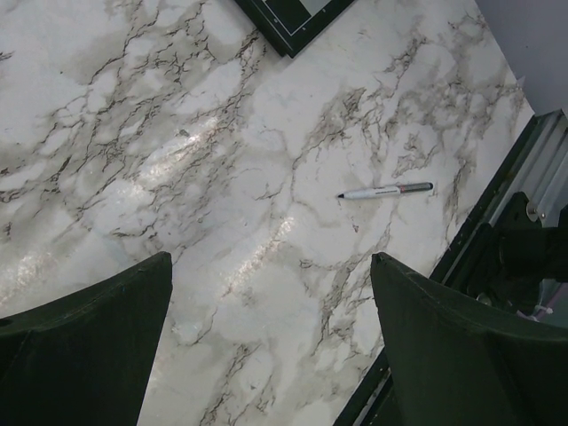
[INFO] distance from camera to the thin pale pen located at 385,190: 0.367 m.
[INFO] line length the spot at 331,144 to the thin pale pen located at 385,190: 0.078 m.
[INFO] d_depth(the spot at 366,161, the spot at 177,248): 0.103 m.
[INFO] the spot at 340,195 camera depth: 0.336 m.
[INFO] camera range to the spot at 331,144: 0.343 m.
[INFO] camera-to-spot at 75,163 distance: 0.234 m.
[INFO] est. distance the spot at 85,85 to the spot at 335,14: 0.240 m.
